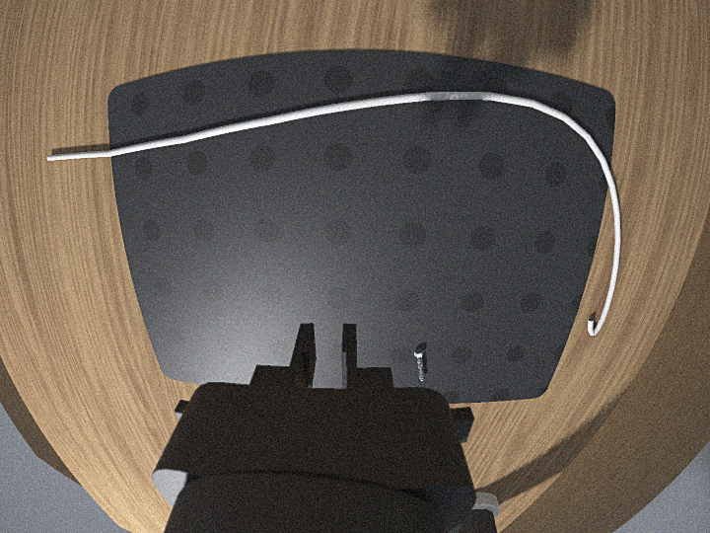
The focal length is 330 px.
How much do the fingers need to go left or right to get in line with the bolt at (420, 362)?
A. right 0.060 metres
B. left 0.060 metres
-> A
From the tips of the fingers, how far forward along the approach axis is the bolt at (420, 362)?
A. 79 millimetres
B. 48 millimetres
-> A
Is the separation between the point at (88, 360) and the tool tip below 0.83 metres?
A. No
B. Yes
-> B
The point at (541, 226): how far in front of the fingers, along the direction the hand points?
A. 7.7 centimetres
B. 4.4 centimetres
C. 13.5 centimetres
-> A
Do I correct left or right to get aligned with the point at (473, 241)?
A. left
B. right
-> B
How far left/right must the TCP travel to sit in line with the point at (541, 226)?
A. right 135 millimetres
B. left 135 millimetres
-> A
